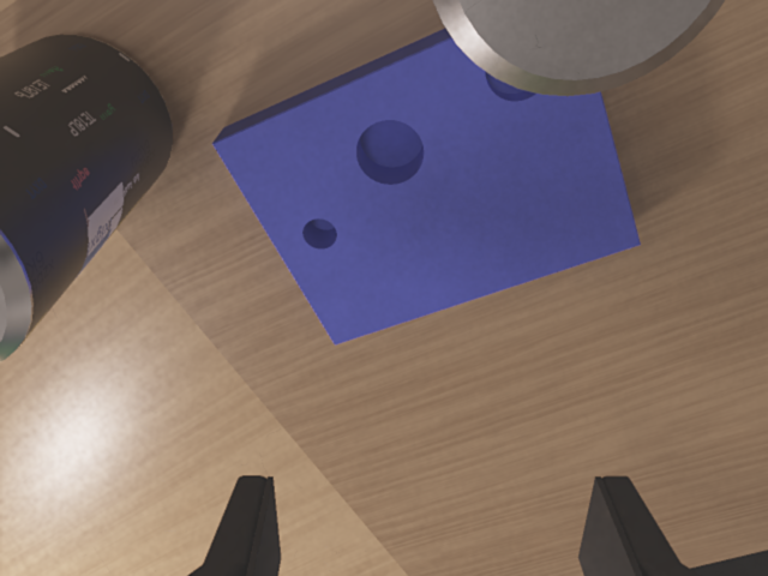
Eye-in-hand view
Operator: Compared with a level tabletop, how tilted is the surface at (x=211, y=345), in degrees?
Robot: 2
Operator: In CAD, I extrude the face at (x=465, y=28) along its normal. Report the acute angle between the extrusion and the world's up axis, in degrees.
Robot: 44
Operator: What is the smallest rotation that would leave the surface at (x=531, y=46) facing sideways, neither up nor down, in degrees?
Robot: 90
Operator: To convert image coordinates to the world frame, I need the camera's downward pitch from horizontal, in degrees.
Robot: 56
